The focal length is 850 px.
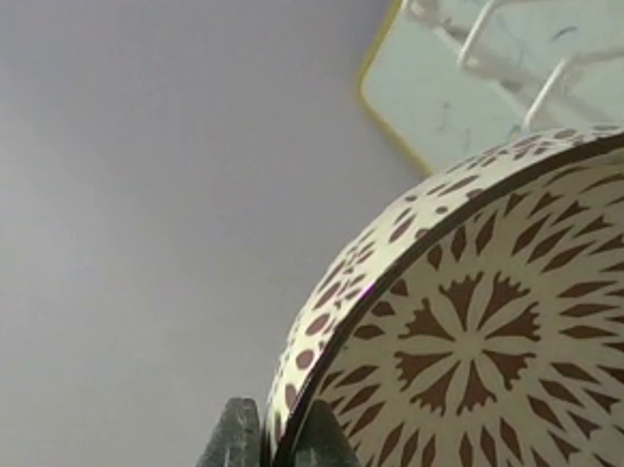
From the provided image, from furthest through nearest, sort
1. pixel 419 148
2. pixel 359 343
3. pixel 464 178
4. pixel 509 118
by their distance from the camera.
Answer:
pixel 419 148 > pixel 509 118 > pixel 359 343 > pixel 464 178

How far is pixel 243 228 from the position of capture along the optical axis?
681 mm

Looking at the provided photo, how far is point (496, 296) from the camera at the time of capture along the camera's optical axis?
172mm

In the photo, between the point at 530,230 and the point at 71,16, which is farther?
the point at 71,16

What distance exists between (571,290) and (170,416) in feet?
1.76

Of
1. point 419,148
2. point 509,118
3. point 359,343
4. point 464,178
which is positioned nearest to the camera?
point 464,178

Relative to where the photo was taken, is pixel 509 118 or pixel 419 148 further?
pixel 419 148

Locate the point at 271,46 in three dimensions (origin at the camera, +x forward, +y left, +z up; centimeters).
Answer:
(69.4, 3.3, 14.8)

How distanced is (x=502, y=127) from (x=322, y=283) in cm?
49.0

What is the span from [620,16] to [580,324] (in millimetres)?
385

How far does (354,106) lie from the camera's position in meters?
0.69

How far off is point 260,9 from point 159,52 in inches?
3.45

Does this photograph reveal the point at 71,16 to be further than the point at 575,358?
Yes

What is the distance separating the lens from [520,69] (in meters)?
0.57

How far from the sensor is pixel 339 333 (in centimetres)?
12.1

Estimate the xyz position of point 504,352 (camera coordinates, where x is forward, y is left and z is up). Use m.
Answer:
(0.178, -0.041, -0.025)

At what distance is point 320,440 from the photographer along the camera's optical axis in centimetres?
11.7

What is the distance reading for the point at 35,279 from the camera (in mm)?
668

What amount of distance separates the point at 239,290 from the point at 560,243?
1.717 feet

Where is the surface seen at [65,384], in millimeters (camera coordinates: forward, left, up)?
(663, 198, -121)

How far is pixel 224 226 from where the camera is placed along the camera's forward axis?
681mm

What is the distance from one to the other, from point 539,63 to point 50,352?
0.42 m

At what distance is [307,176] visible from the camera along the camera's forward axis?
0.69 m
